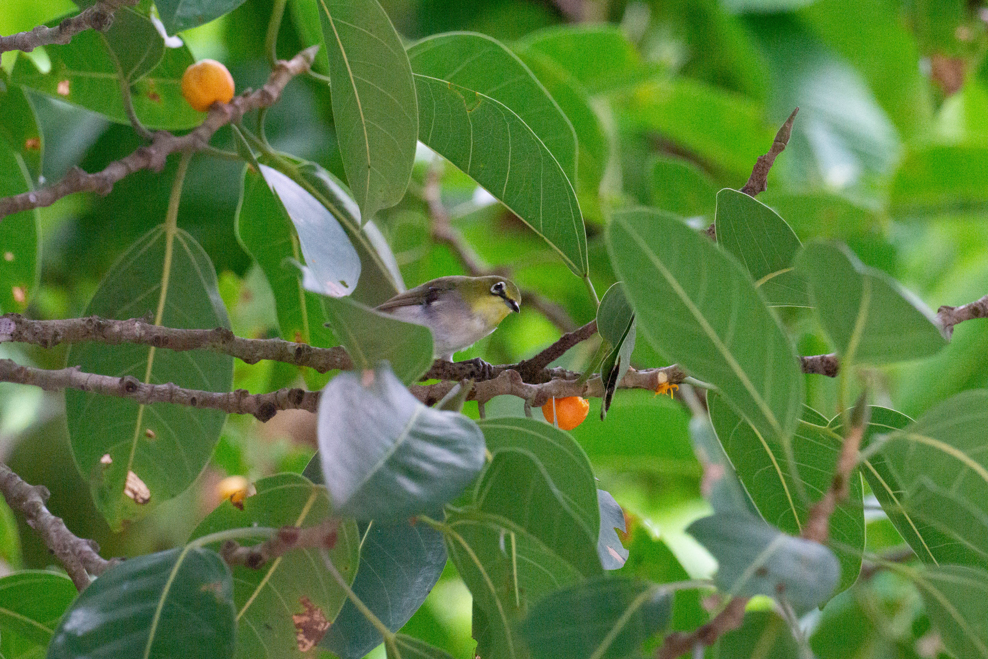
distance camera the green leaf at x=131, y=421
approx. 59.5 cm
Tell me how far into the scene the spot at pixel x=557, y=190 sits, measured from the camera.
approx. 52.4 cm
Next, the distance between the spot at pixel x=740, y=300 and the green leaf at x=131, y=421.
approx. 33.2 cm
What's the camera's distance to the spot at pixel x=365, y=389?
approx. 42.3 cm
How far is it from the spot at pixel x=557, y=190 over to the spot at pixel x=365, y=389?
approx. 15.2 cm
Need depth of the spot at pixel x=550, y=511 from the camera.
approx. 41.9 cm
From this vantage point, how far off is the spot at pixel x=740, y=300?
approx. 41.7 cm
